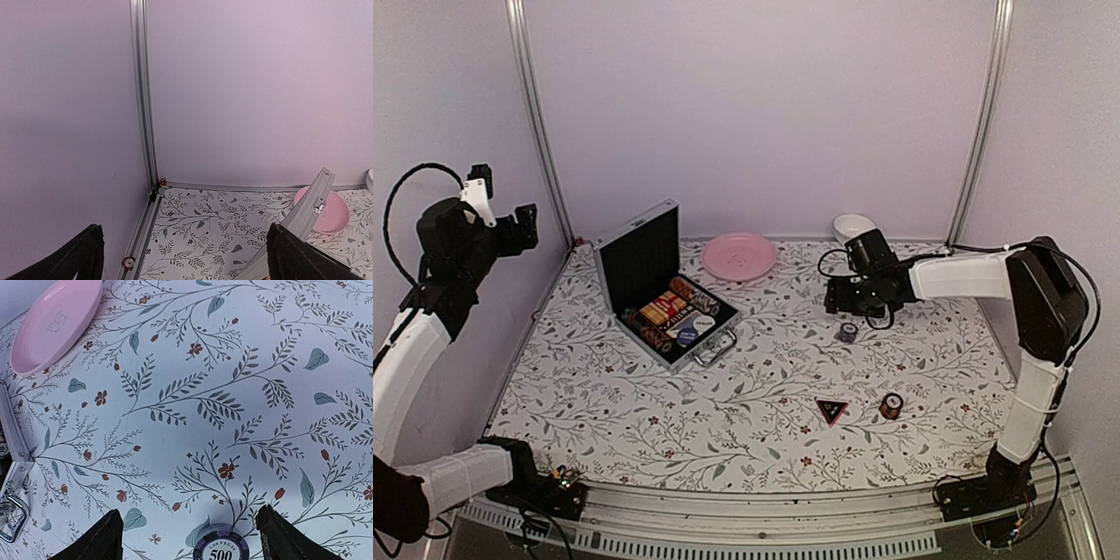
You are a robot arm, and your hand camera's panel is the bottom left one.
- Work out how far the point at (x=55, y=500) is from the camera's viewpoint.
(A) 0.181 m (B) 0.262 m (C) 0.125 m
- A
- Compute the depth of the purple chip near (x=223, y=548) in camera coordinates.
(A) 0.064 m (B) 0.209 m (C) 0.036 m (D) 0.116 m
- D
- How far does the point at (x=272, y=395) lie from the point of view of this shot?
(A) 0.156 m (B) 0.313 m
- A
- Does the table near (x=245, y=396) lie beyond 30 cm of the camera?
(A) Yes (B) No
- B
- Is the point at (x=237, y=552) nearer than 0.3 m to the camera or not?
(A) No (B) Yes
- B
